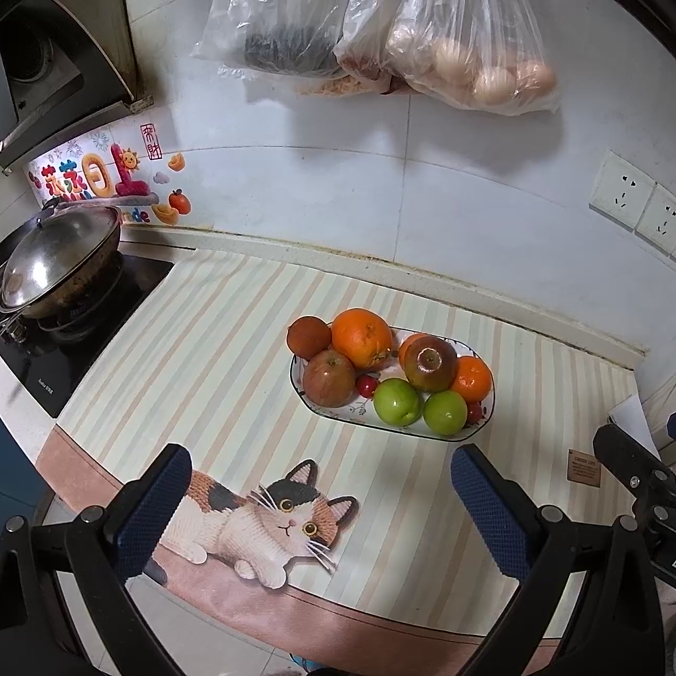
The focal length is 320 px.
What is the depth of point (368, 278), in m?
0.536
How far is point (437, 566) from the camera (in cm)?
28.1
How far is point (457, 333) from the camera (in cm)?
46.9
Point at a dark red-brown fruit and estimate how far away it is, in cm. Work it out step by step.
Position in the image: (308, 337)
Edge pixels: (289, 348), (327, 325)
Size in pixels = √((327 - 289)² + (348 - 325)²) = 44 px
Real size ≈ 5.6 cm
Distance = focal length · real size / size in pixels = 320 · 5.6 / 44 = 40.7 cm
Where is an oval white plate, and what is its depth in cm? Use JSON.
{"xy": [427, 432], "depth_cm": 35.6}
